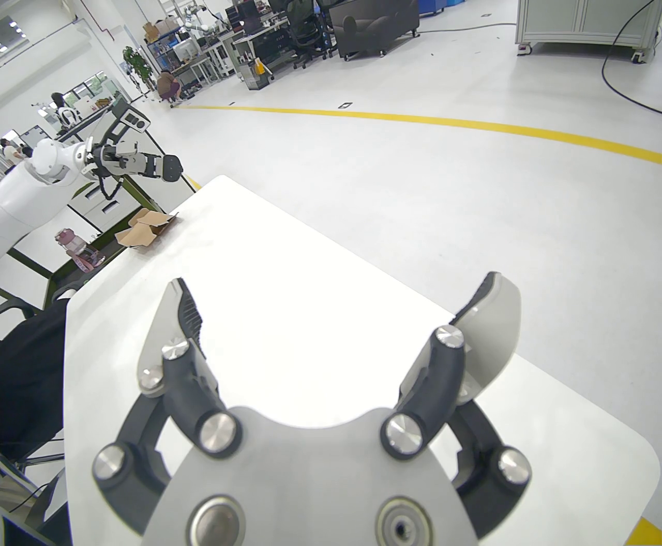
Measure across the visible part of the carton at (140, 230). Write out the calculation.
Physical span ~ 12.5 cm
Edge pixels: (125, 246), (158, 212)
Span in pixels = sqrt((158 - 125)**2 + (246 - 212)**2) = 47 px
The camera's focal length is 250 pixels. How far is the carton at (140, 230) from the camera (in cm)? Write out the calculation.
Depth = focal length * physical span / span in pixels = 250 * 12.5 / 47 = 66.5 cm
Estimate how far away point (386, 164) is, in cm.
157.2
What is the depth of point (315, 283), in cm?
40.8
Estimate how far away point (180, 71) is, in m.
3.352
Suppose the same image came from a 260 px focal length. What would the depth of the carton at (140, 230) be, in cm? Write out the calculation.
Depth = focal length * physical span / span in pixels = 260 * 12.5 / 47 = 69.1 cm
